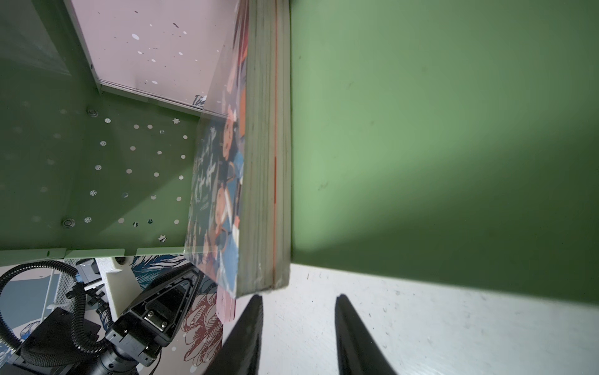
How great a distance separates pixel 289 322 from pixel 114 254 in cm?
24.8

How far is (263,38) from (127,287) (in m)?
0.34

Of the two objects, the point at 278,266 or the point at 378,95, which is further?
the point at 278,266

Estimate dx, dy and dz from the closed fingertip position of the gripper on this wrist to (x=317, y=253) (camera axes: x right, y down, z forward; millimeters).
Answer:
(9, -23, -6)

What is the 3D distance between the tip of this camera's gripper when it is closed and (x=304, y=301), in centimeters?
22.8

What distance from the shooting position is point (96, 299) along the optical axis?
0.28m

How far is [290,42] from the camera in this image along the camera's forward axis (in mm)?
126

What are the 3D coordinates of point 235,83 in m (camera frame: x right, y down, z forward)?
(-0.037, -0.055, 0.122)

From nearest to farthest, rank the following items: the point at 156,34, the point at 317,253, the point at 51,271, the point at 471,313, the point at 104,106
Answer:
the point at 317,253 < the point at 471,313 < the point at 104,106 < the point at 156,34 < the point at 51,271

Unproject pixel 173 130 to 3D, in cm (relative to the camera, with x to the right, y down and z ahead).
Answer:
(-18.4, -7.4, 31.1)

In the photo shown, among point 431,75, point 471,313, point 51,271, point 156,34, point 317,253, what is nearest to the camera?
point 431,75

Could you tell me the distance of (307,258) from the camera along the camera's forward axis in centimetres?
9.4

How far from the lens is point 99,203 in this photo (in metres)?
0.25

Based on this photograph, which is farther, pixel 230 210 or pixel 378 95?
pixel 230 210

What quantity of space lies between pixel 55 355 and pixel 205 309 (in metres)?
0.45

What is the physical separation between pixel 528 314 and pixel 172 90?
78.6 cm

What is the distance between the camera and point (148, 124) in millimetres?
294

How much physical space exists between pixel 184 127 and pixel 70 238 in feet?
0.59

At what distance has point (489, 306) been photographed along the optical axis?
135 mm

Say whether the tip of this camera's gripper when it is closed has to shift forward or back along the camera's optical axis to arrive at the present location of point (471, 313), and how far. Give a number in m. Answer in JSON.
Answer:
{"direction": "forward", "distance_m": 0.048}

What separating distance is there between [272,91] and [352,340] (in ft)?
0.35

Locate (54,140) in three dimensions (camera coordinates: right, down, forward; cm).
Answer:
(-27.9, -4.7, 24.0)

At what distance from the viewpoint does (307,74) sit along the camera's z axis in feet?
0.35

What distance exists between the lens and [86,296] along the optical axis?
0.28 meters

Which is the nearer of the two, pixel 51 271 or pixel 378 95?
pixel 378 95

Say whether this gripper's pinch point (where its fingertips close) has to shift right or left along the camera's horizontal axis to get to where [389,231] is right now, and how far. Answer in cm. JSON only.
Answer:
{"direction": "right", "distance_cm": 2.8}

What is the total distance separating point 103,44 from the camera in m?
0.48
